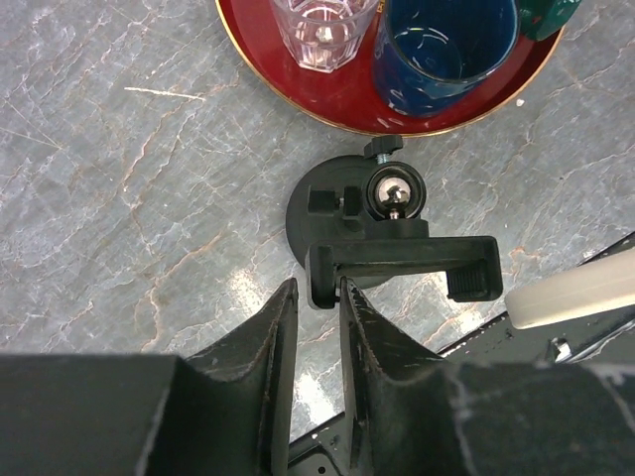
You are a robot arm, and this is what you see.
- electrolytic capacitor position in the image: No electrolytic capacitor visible
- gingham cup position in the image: Not in frame
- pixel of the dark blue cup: (446, 51)
